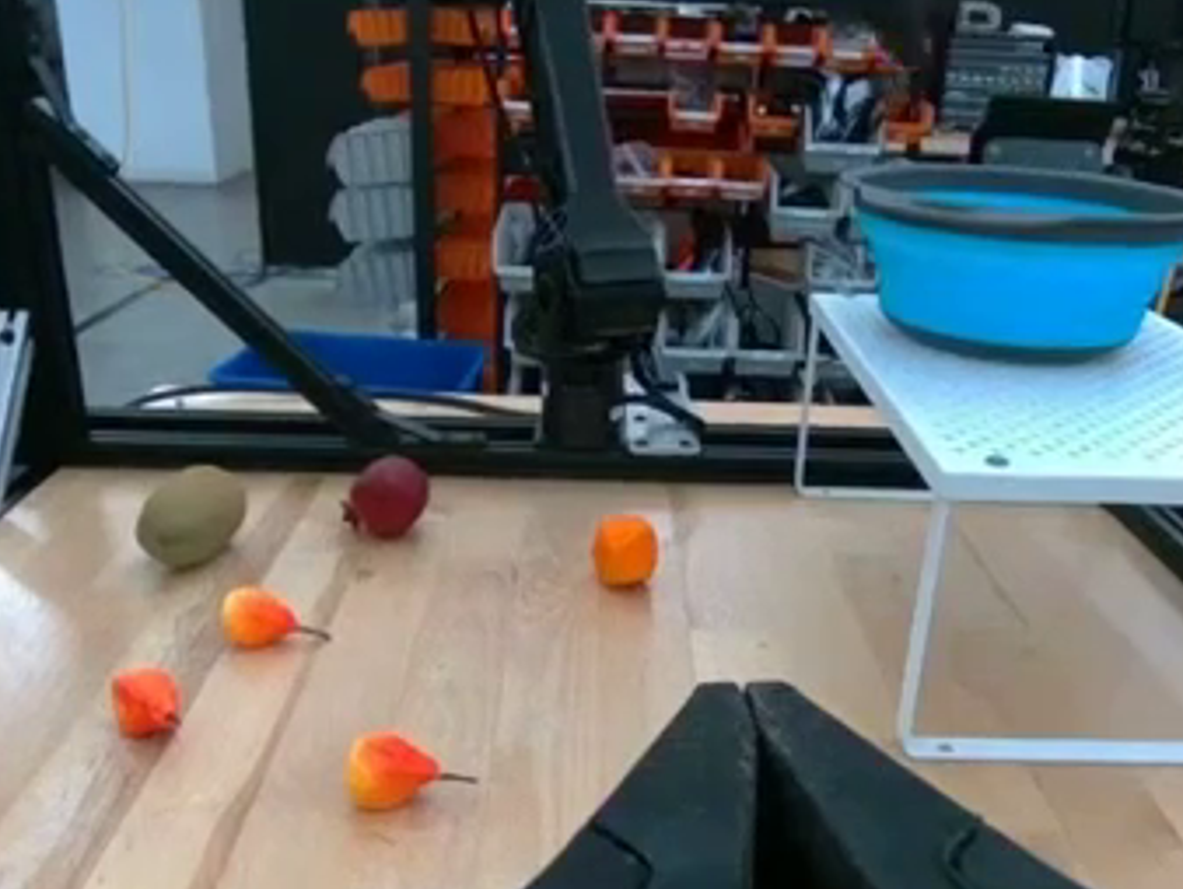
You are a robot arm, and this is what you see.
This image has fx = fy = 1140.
**Question:** Would a ruler show the kiwi at [197, 505] as wider than 0.1 m?
**Answer:** No

**Question:** the depth at the white rack at [1156, 425]? Report lengths in m.
**Answer:** 0.502

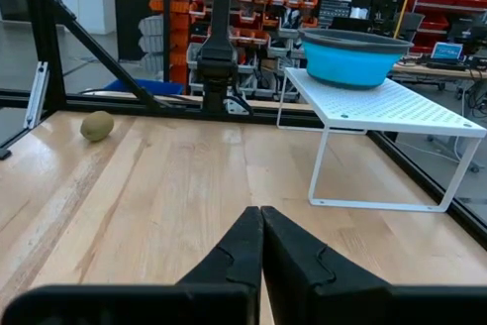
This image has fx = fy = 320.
**Question:** the depth at the white perforated stand at [387, 108]? Report lengths in m.
**Answer:** 0.471

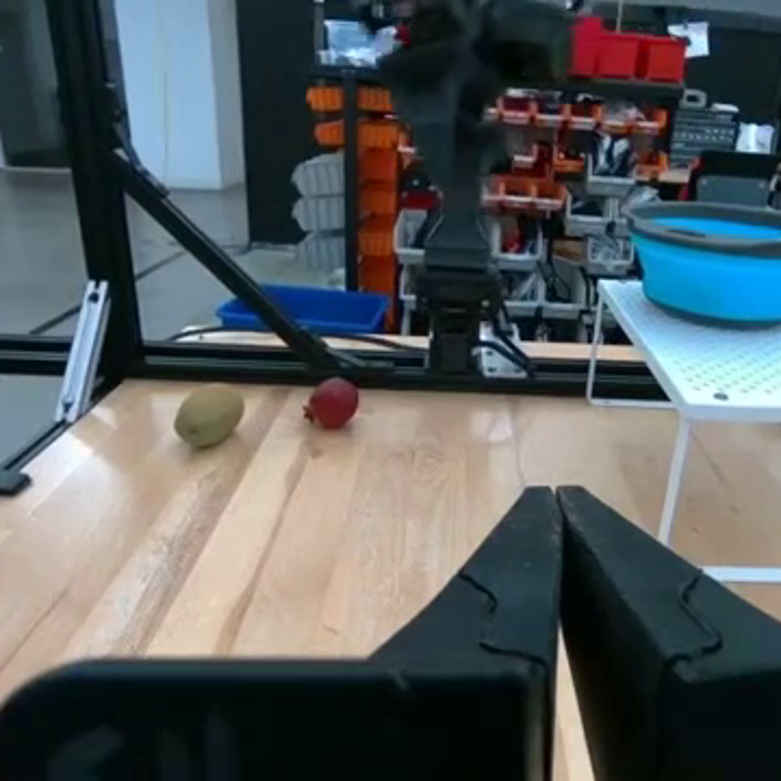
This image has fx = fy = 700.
**Question:** the depth at the kiwi at [211, 408]? Report lengths in m.
**Answer:** 0.625

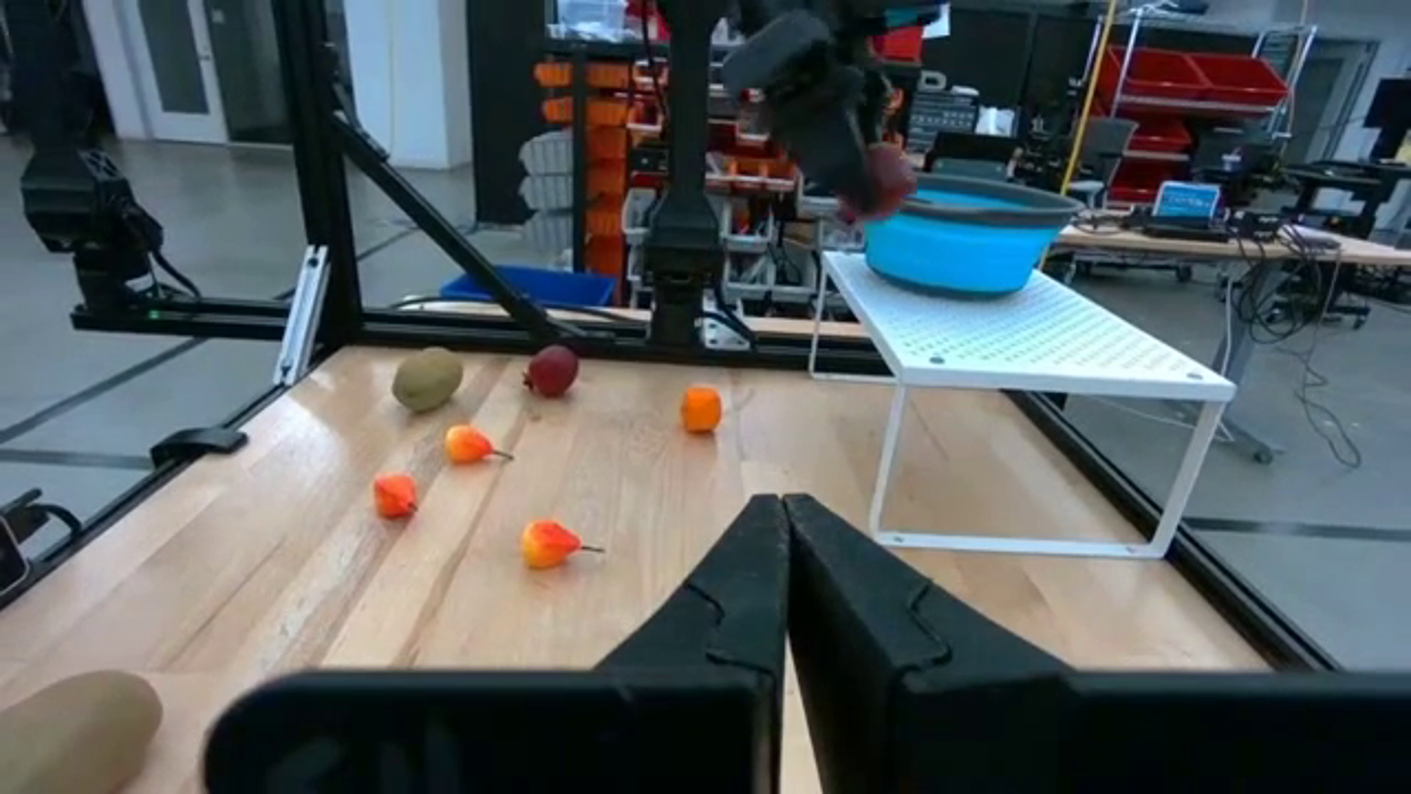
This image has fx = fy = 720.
**Question:** the depth at the kiwi at [428, 373]? Report lengths in m.
**Answer:** 0.633

